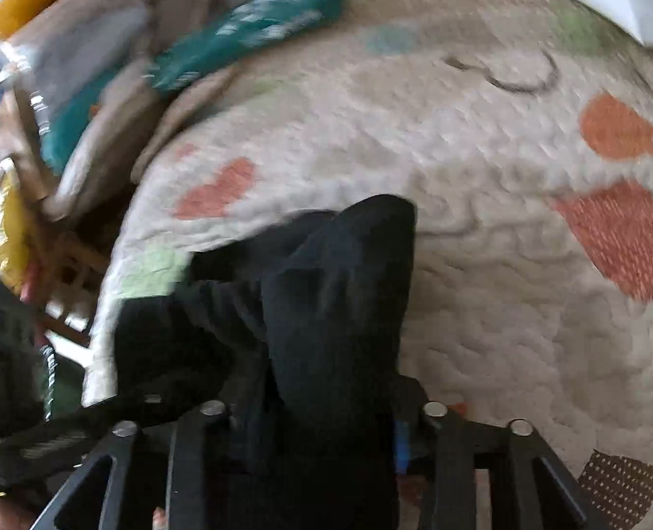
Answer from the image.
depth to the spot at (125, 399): 10.4 cm
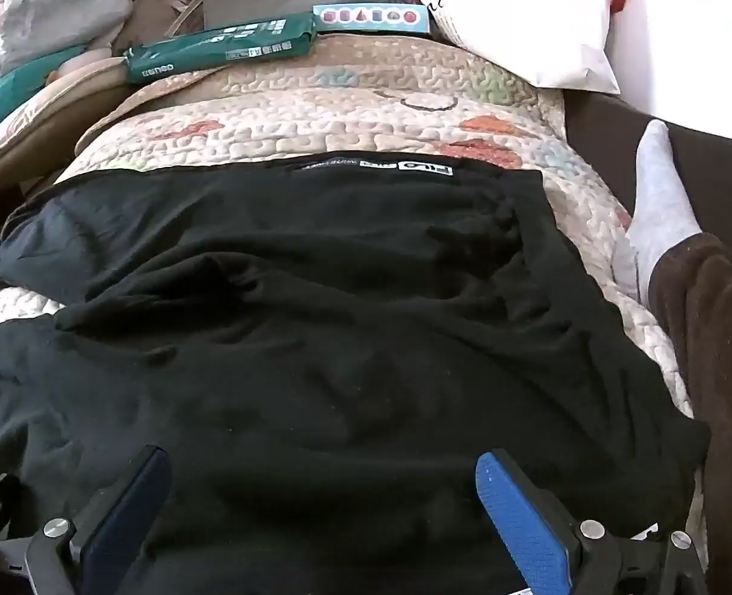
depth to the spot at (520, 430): 14.1 cm
